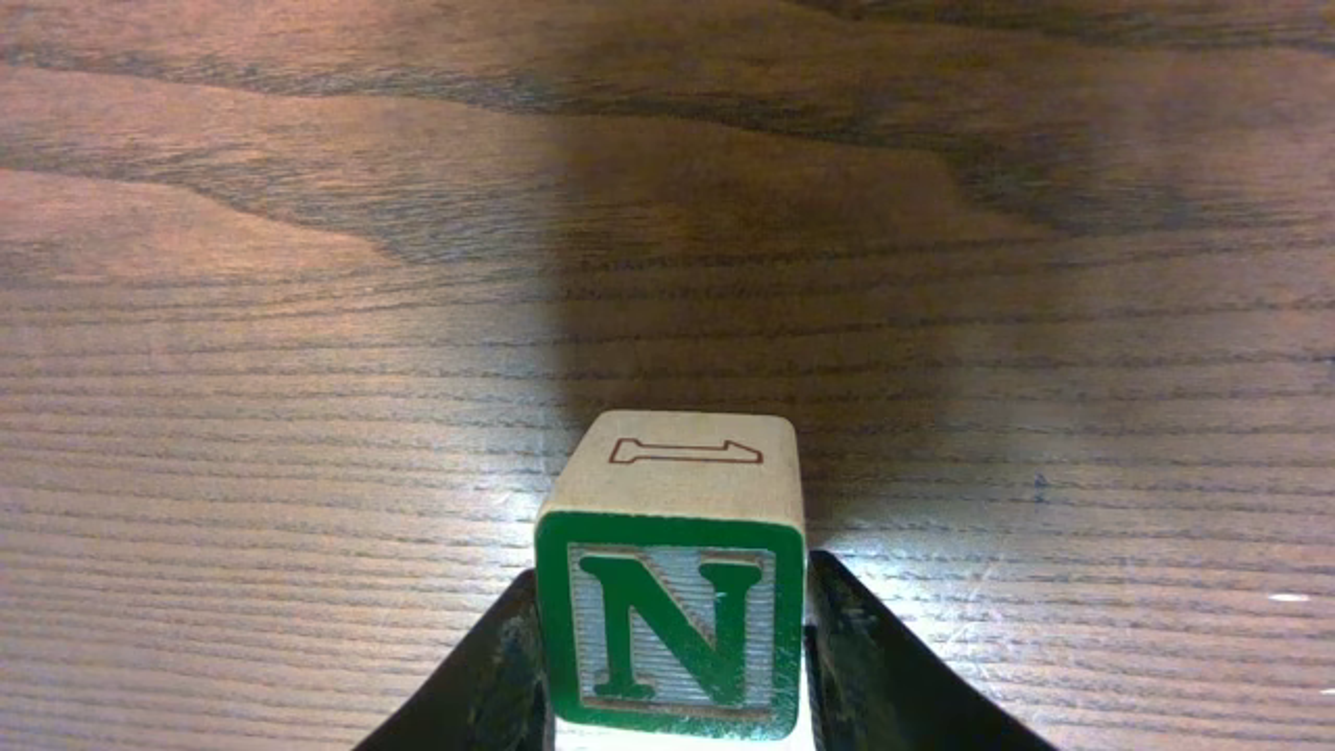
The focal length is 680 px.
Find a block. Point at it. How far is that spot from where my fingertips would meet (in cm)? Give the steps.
Where the fingertips would meet: at (659, 621), depth: about 9.5 cm
Block: at (670, 518), depth: about 7.4 cm
Forward = object depth - fingertip depth = 7.4 - 9.5 = -2.1 cm
Right of the fingertips: about 0.1 cm
Down from the fingertips: about -1.9 cm
Straight-line distance = sqrt(forward^2 + right^2 + down^2) = sqrt((-2.1)^2 + 0.1^2 + (-1.9)^2) = 2.8 cm
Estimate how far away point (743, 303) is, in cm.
9.5
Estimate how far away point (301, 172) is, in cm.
9.8
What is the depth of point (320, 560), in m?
0.119
